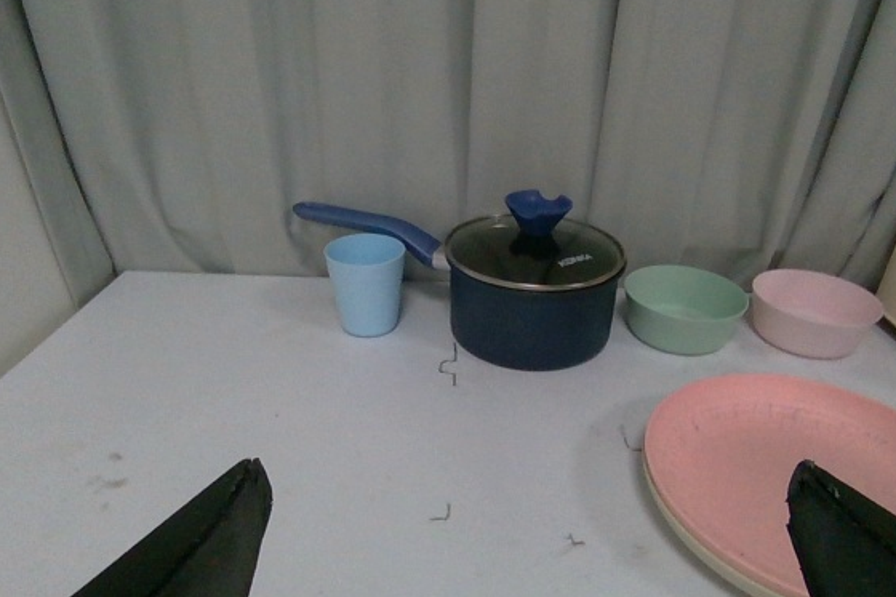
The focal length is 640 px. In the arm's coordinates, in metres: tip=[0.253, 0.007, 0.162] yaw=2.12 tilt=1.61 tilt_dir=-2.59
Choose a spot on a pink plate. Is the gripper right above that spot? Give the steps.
Pink plate: at (730, 437)
Going straight down, the gripper lands: below the image
Offset right in the image ≈ 0.213 m
Offset up in the image ≈ 0.322 m
Image right, in the arm's axes = (cos(yaw), sin(yaw)) = (cos(2.12), sin(2.12)) = (-0.522, 0.853)
Image up, in the arm's axes = (-sin(yaw), cos(yaw)) = (-0.853, -0.522)
Move = offset right · image right + offset up · image up = 0.213 · (-0.522, 0.853) + 0.322 · (-0.853, -0.522) = (-0.386, 0.014) m
New position = tip + move = (0.253, 0.007) + (-0.386, 0.014) = (-0.133, 0.021) m
Distance to move = √((-0.386)² + 0.014²) = 0.386 m
Lined up (within 0.02 m)? 0.386 ≥ 0.02, so no
